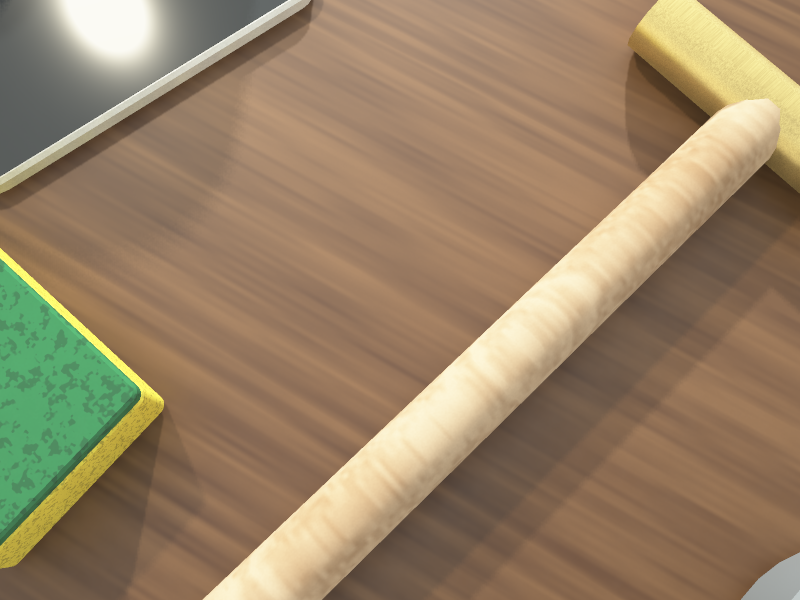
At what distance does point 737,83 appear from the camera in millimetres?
268

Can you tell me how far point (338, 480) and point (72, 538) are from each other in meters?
0.092

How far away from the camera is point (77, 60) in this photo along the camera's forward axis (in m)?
0.287

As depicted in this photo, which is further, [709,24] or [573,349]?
[709,24]

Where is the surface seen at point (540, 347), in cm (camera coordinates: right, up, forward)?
(4.5, -1.5, 24.2)

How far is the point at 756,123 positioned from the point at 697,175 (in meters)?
0.030

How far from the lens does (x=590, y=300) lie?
0.247 meters

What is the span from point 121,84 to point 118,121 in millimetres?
14

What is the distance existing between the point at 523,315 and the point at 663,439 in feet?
0.219

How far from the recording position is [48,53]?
0.943 ft

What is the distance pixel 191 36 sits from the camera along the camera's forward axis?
0.290m

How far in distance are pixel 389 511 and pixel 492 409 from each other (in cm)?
4.4

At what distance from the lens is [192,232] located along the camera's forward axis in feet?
0.911

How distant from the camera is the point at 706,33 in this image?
0.890ft

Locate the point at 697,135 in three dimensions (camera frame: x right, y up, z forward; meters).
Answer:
(0.105, 0.058, 0.268)

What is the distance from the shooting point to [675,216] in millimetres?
254

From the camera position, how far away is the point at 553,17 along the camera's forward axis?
0.303 meters

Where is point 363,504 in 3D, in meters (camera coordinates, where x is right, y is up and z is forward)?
(-0.011, -0.061, 0.228)

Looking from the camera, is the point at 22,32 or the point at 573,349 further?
the point at 22,32

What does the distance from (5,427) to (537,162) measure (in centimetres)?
20.0
